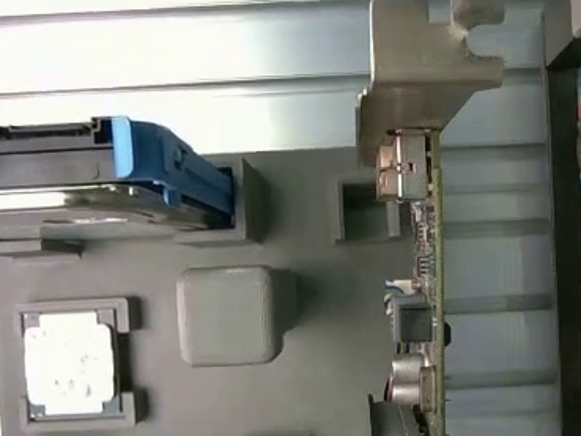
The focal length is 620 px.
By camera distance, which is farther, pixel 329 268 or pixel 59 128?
pixel 329 268

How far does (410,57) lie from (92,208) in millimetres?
121

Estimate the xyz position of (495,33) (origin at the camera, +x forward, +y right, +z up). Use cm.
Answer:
(32.8, 10.8, 9.7)

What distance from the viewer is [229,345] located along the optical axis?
183 millimetres

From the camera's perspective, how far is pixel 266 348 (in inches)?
7.19

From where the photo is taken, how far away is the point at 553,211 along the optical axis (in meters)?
0.299

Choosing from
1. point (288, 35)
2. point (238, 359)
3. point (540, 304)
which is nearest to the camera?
point (238, 359)

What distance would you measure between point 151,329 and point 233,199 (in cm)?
9.0

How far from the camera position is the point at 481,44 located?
32.8cm

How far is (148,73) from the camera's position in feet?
1.143

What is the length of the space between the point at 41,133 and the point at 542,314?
0.820 feet

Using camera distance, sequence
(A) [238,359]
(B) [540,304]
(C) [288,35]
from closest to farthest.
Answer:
(A) [238,359], (B) [540,304], (C) [288,35]

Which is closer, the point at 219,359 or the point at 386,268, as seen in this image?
the point at 219,359

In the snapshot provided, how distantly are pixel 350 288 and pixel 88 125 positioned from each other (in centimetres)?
17.4

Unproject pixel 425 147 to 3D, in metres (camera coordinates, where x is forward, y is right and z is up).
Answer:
(0.134, 0.029, 0.015)

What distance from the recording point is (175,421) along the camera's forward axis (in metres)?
0.326

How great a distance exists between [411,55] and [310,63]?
0.231 meters

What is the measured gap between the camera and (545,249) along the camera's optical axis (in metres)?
0.315

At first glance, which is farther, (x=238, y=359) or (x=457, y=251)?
(x=457, y=251)

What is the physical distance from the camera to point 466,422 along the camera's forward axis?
0.314 m

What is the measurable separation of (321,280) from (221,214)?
0.071 meters

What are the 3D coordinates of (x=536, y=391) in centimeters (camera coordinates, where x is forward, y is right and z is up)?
(31.0, 13.1, -9.2)

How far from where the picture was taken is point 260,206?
1.049ft
